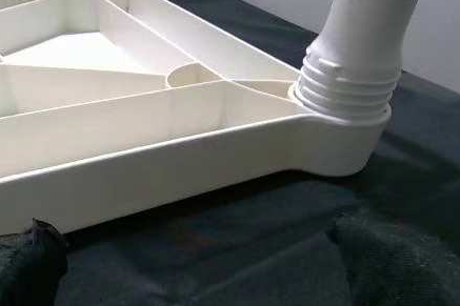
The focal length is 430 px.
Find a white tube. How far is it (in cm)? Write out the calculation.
Pixel: (351, 73)
Opposite edges: (328, 19), (401, 44)
Apparent size = √((401 − 328)² + (44 − 19)²) = 77 px
Real size ≈ 4.0 cm
Distance from the camera = focal length × real size ÷ apparent size = 430 × 4.0 ÷ 77 = 22.3 cm
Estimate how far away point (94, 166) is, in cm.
18.4
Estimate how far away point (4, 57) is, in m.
0.359
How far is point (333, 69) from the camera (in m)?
0.228
